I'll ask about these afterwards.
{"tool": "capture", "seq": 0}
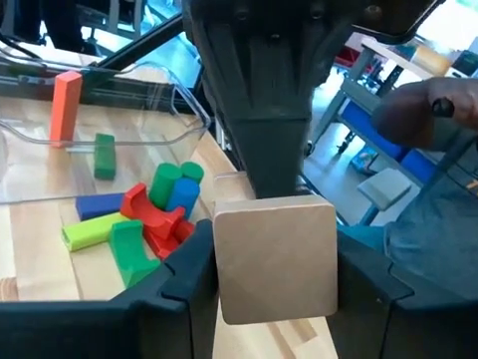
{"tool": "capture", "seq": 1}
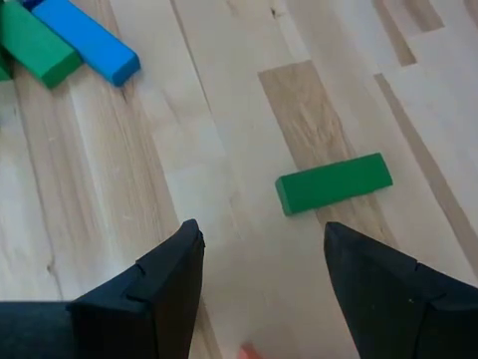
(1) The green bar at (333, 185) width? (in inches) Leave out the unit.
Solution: 1.0
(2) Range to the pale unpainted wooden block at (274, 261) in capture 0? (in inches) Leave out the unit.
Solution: 3.1
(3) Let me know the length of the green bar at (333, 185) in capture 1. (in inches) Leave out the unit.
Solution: 3.0
